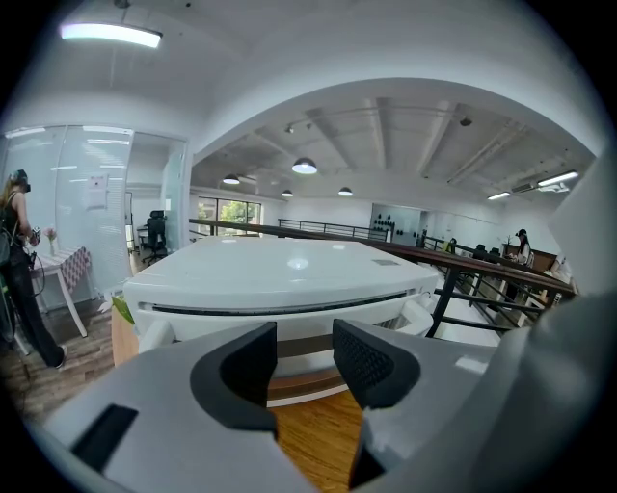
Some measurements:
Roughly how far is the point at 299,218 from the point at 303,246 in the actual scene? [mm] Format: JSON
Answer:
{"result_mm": 5855}
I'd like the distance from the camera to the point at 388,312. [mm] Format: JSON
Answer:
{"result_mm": 155}
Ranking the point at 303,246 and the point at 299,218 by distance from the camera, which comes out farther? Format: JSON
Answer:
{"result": "point at 299,218"}
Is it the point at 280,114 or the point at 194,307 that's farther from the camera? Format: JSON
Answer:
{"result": "point at 280,114"}
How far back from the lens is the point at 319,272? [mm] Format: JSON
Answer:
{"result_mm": 172}
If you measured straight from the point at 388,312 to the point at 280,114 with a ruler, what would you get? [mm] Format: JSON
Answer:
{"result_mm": 1809}
